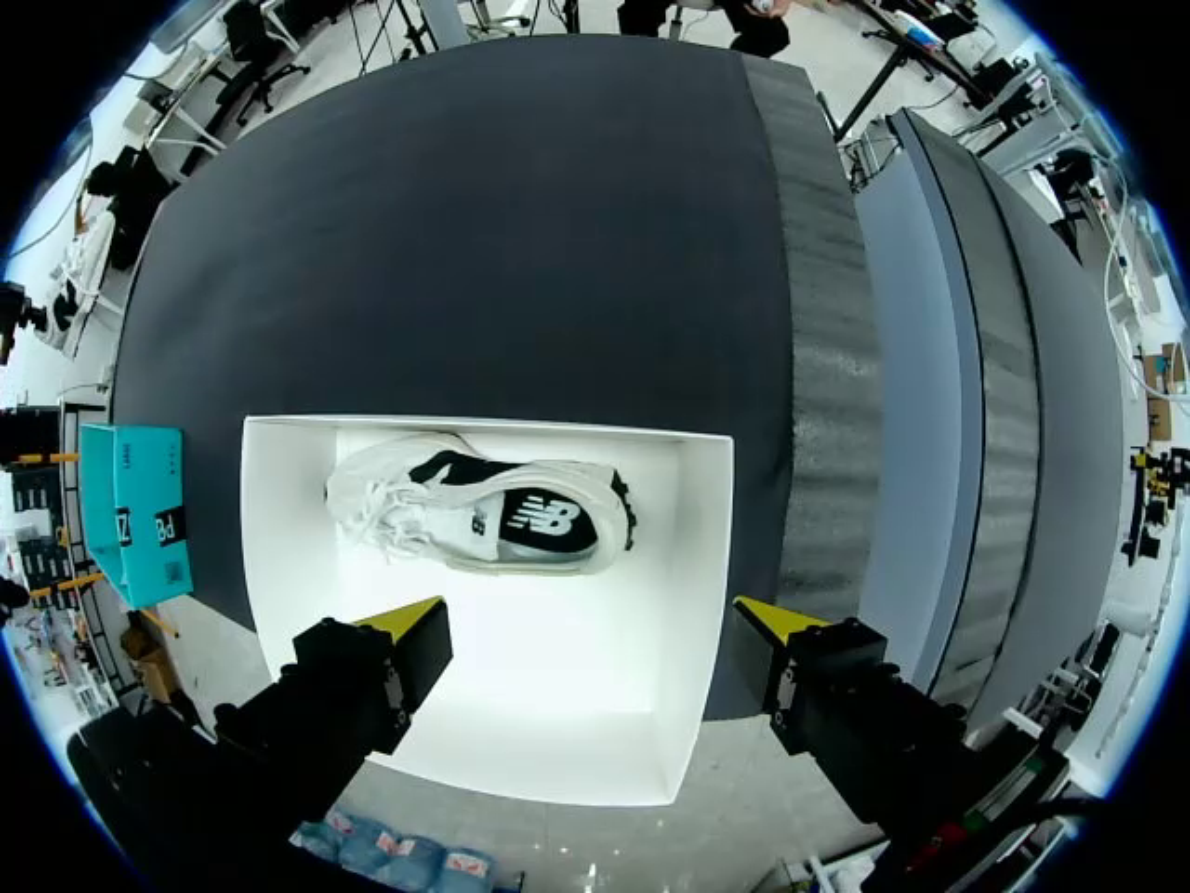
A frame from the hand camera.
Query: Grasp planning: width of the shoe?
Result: 9.0 cm
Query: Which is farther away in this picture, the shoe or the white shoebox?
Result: the white shoebox
